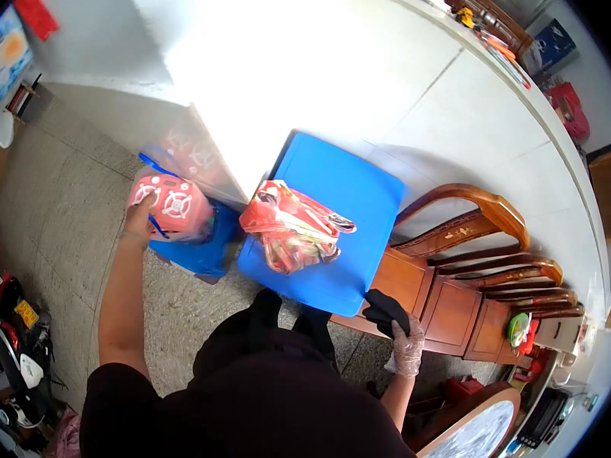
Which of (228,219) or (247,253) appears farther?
(228,219)

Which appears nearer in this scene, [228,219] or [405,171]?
[405,171]

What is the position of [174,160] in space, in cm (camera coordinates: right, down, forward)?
(-33.7, -17.9, 51.9)

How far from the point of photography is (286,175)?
2.099 ft

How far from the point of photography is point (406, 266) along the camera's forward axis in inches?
37.17

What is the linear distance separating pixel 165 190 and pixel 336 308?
0.563 meters

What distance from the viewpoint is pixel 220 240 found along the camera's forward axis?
0.784 metres

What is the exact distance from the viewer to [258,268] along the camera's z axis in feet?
1.992

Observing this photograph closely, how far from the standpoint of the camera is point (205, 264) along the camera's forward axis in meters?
0.782

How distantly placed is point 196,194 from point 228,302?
894 millimetres

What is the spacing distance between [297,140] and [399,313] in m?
0.528

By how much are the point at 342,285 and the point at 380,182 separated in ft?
1.021

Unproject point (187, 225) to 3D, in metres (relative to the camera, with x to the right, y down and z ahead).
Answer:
(-0.290, -0.008, 0.524)

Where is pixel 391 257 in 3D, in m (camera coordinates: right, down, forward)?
(0.366, 0.117, 0.940)

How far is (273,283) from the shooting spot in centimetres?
61.3

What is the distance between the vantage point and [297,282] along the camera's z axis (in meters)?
0.620

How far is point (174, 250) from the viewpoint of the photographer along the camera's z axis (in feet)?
2.350

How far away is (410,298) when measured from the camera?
0.932 m

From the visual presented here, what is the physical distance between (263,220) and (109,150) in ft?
5.249

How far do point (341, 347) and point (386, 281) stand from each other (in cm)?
61.5
